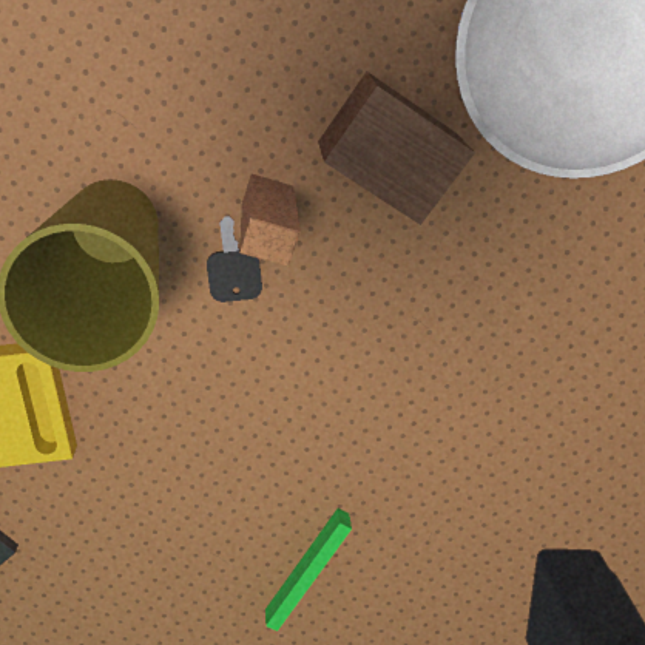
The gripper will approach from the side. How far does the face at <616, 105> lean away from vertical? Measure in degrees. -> 59°
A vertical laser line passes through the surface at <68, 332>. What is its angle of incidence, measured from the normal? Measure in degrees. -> 84°
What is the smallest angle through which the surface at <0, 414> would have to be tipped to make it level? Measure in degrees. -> 0°
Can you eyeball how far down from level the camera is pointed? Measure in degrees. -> 65°
